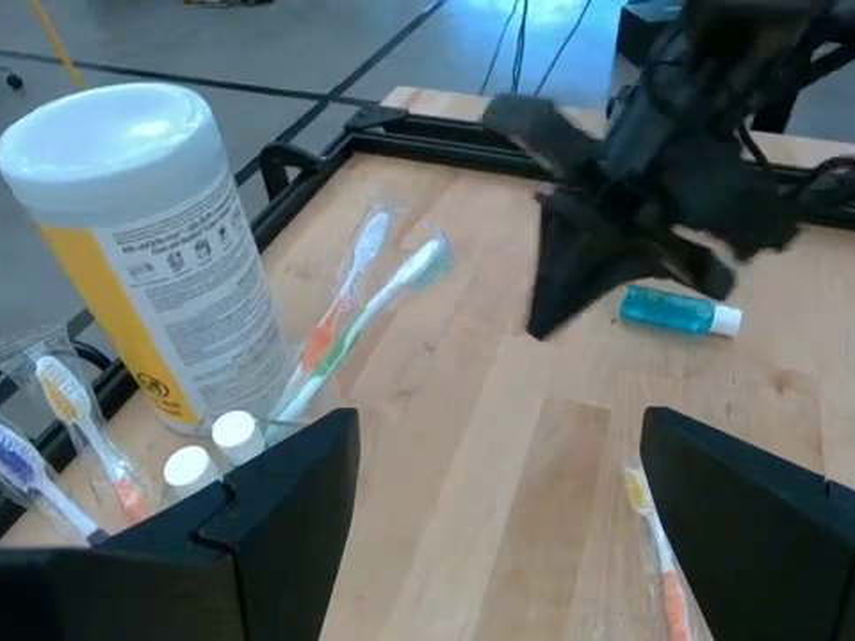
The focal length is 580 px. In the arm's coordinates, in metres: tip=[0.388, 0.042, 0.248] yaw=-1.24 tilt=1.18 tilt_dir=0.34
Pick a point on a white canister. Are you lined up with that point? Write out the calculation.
White canister: pixel (113, 166)
Spot straight below the gripper: below the picture
Error right in the picture ≈ -0.167 m
Error up in the picture ≈ 0.180 m
Picture right, in the arm's axes = (cos(yaw), sin(yaw)) = (cos(-1.24), sin(-1.24)) = (0.325, -0.946)
Picture up, in the arm's axes = (-sin(yaw), cos(yaw)) = (0.946, 0.325)
Move = error right × picture right + error up × picture up = -0.167 × (0.325, -0.946) + 0.180 × (0.946, 0.325) = (0.116, 0.216) m
Target = tip + move = (0.388, 0.042) + (0.116, 0.216) = (0.504, 0.258) m
Distance to move = √(0.116² + 0.216²) = 0.245 m
Lined up (within 0.02 m)? 0.245 ≥ 0.02, so no
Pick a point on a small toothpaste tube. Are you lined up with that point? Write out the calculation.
Small toothpaste tube: pixel (667, 310)
Spot straight below the gripper: below the picture
Error right in the picture ≈ 0.161 m
Error up in the picture ≈ 0.278 m
Picture right, in the arm's axes = (cos(yaw), sin(yaw)) = (cos(-1.24), sin(-1.24)) = (0.325, -0.946)
Picture up, in the arm's axes = (-sin(yaw), cos(yaw)) = (0.946, 0.325)
Move = error right × picture right + error up × picture up = 0.161 × (0.325, -0.946) + 0.278 × (0.946, 0.325) = (0.315, -0.062) m
Target = tip + move = (0.388, 0.042) + (0.315, -0.062) = (0.703, -0.020) m
Distance to move = √(0.315² + (-0.062)²) = 0.321 m
Lined up (within 0.02 m)? 0.321 ≥ 0.02, so no
